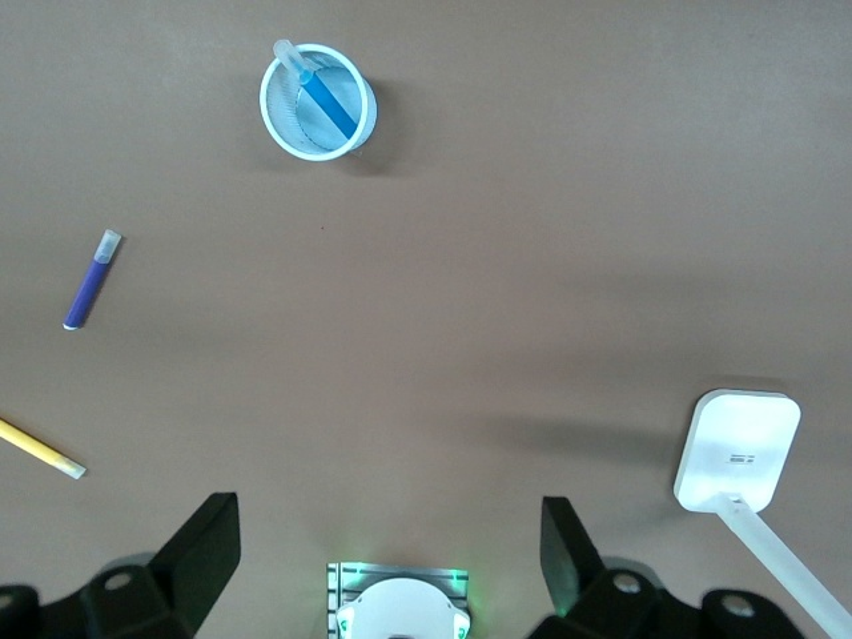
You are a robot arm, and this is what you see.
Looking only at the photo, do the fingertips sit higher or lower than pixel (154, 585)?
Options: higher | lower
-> higher
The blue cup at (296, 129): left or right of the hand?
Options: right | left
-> left
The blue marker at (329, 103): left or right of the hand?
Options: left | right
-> left
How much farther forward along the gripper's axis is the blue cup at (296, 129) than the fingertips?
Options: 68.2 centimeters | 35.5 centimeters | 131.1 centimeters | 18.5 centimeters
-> 35.5 centimeters
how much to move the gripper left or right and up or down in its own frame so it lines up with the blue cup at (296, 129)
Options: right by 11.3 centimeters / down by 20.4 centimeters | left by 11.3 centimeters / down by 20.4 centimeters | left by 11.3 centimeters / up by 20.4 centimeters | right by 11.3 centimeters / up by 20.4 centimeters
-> left by 11.3 centimeters / up by 20.4 centimeters
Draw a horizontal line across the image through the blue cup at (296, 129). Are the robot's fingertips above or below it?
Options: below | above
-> below
